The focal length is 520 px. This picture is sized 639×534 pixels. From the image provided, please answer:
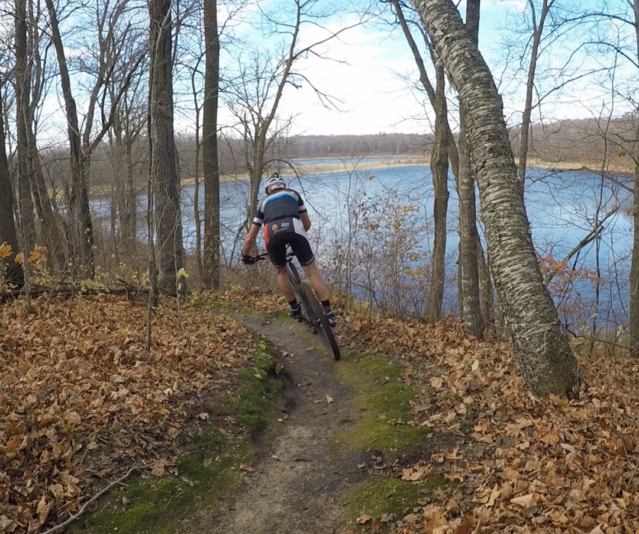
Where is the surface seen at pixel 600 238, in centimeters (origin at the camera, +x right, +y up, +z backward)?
(691, 69, -1284)

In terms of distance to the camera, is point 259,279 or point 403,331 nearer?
point 403,331

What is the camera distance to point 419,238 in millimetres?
18906

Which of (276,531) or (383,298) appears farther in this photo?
(383,298)

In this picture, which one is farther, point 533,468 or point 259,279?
point 259,279

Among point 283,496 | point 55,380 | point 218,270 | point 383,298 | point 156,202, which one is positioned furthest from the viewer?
point 218,270

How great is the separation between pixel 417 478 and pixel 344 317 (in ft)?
16.3

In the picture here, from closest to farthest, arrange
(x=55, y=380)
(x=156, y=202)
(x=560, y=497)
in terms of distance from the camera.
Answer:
(x=560, y=497)
(x=55, y=380)
(x=156, y=202)

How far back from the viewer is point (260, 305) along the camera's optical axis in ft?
36.2

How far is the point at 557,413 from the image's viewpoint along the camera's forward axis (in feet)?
14.2

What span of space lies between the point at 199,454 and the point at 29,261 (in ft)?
18.4

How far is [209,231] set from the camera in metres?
14.1

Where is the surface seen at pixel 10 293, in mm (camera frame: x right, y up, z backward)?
(-4913, -428, -8289)

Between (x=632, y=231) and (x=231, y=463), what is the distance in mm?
15371

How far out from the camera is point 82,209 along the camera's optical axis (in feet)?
36.1

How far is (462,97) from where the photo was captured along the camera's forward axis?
4863 millimetres

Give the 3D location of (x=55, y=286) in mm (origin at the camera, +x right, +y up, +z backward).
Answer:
(-4161, -304, -8234)

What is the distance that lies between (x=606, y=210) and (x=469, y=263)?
24.6 feet

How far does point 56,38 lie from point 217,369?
11.2 meters

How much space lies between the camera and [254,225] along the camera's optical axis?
6.96m

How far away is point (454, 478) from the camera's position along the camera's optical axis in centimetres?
379

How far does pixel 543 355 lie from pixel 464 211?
170 inches

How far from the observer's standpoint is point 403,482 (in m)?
3.84
